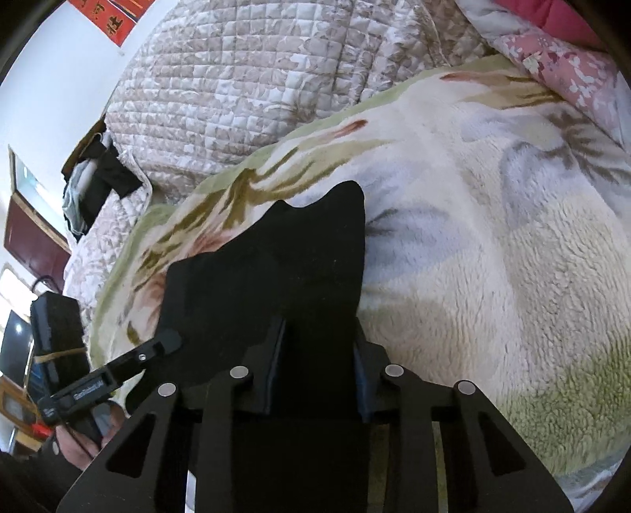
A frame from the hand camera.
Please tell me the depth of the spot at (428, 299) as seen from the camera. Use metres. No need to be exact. approx. 0.11m
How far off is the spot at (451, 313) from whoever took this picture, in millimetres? approx. 104mm
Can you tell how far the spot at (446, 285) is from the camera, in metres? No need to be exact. approx. 0.11m
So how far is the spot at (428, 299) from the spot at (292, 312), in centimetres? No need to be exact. approx. 7cm
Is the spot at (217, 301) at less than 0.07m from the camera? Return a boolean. false
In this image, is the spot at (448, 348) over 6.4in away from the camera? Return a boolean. false
